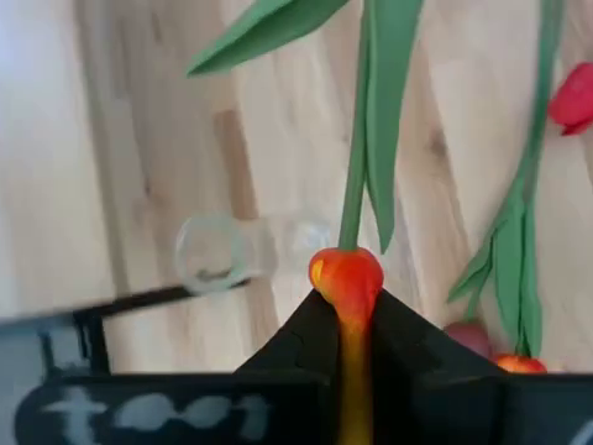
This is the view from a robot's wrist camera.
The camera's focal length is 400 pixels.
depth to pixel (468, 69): 30.1 cm
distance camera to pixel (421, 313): 31.6 cm
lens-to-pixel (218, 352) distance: 39.7 cm
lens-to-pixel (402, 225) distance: 32.3 cm
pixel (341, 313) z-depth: 8.2 cm
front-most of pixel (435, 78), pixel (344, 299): Pixel (344, 299)
